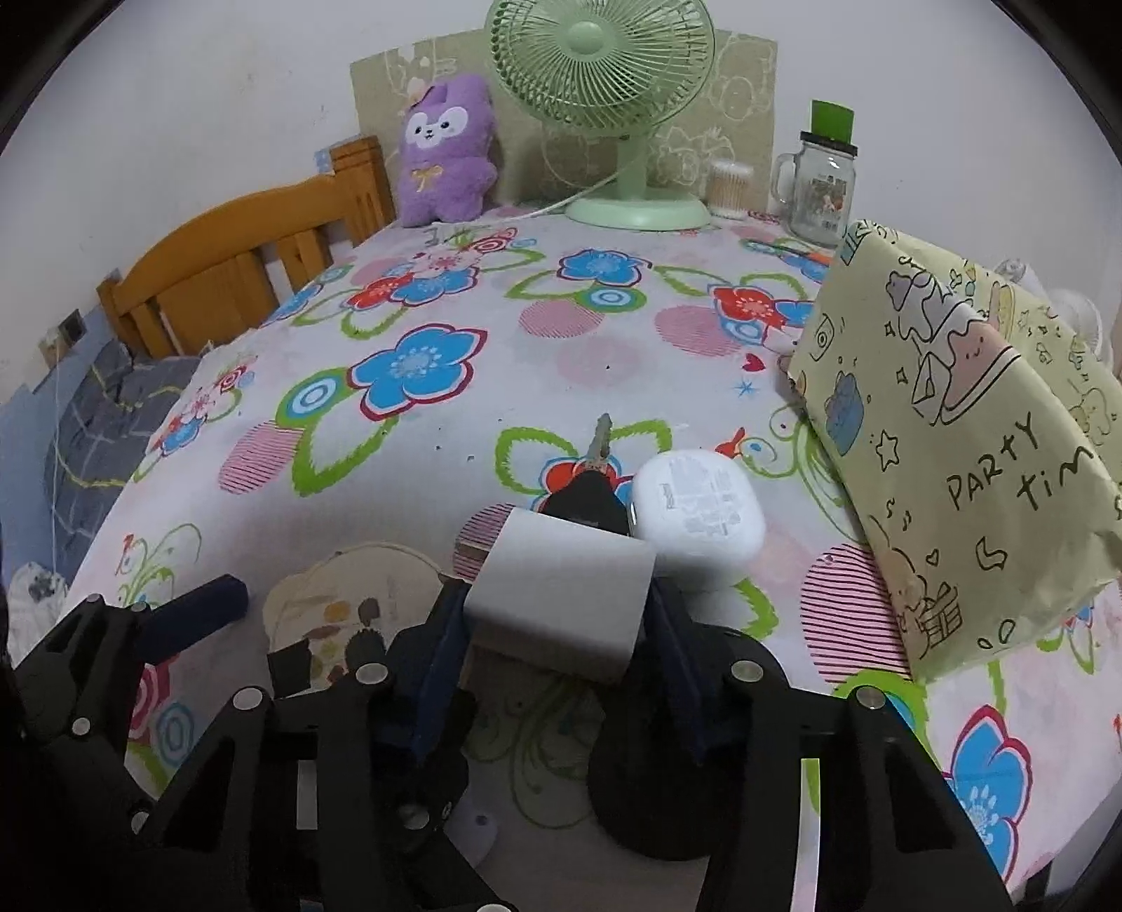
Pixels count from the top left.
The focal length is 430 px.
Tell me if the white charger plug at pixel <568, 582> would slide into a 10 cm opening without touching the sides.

yes

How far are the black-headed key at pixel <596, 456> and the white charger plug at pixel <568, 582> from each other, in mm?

approx. 77 mm

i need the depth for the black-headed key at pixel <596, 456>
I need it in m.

approx. 0.177 m

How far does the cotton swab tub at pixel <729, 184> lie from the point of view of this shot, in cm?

approx. 40.9 cm

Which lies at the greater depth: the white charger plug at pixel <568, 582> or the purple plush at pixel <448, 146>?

the purple plush

